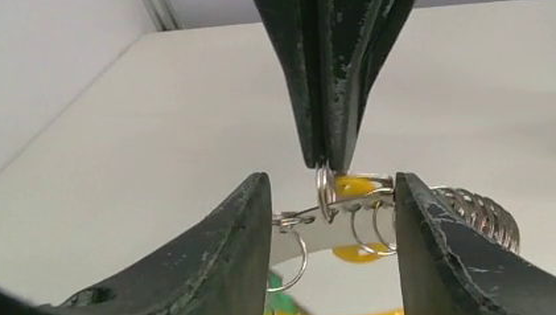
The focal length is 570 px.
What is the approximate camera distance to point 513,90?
1.793 feet

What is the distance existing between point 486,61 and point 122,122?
0.458 metres

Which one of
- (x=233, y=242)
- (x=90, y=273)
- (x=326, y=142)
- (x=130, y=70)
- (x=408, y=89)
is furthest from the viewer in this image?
(x=130, y=70)

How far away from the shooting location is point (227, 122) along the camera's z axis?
67.3 cm

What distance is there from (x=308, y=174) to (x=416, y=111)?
0.128m

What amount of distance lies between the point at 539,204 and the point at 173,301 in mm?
421

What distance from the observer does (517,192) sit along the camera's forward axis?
44.9 centimetres

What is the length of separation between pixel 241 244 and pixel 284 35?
70 mm

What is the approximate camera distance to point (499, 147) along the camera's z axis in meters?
0.493

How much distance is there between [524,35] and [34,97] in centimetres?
63.4

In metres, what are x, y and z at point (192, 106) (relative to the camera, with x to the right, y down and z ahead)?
(-0.106, -0.065, 0.729)

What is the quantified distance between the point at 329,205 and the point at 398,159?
0.354m

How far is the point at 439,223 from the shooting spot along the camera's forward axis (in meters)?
0.104

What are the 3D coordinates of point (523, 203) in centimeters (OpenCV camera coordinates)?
(19.6, 3.7, 43.9)

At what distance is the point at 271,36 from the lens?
15.5 cm

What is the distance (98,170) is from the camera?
68.8 cm

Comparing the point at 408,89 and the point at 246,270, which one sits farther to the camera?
the point at 408,89

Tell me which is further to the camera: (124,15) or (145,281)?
(124,15)

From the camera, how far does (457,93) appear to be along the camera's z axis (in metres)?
0.570

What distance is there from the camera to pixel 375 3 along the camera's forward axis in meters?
0.139

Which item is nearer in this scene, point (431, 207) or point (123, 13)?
point (431, 207)

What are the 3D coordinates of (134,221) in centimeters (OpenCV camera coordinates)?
(-14.1, 6.2, 58.9)

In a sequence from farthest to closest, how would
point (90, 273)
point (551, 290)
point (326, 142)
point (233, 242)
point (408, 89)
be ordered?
point (408, 89) > point (90, 273) > point (326, 142) > point (233, 242) > point (551, 290)
